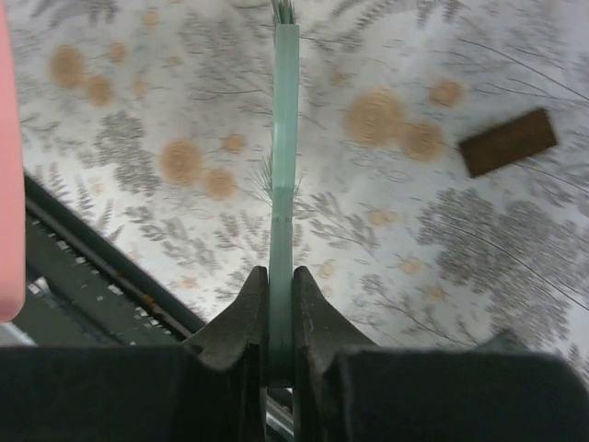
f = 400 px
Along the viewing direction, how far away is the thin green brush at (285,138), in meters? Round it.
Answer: Approximately 0.15 m.
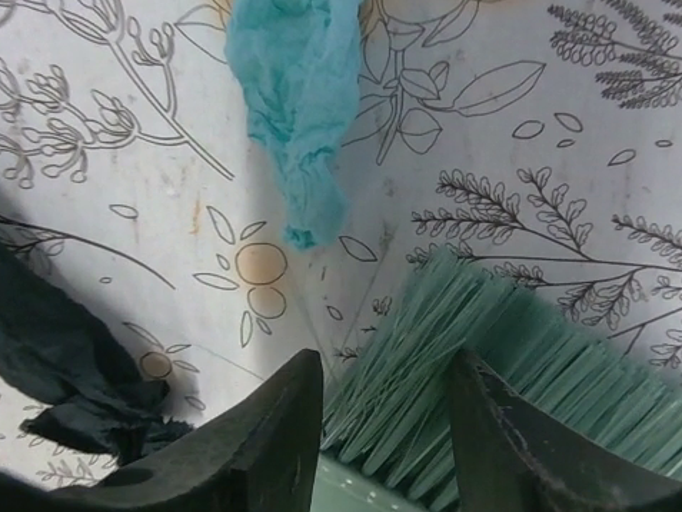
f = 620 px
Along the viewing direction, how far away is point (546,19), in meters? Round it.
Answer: Approximately 0.13 m.
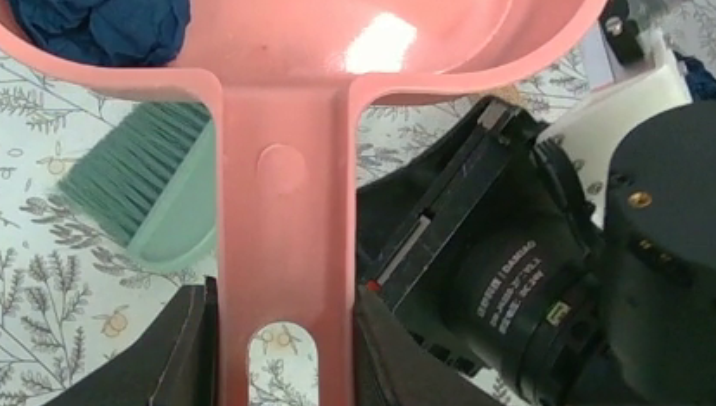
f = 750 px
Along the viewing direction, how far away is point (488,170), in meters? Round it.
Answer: Approximately 0.25 m.
